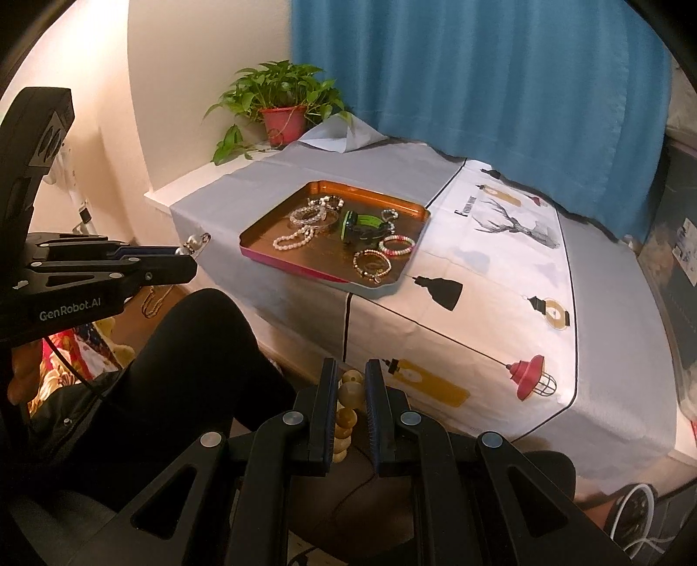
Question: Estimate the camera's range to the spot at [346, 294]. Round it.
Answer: 0.34 m.

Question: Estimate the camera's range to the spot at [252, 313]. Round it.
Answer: 0.68 m.

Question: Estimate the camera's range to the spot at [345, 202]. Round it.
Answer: 0.49 m.

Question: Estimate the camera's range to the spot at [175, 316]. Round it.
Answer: 0.29 m.

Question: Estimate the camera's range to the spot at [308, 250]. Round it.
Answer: 0.39 m.

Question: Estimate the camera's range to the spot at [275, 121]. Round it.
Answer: 0.67 m.

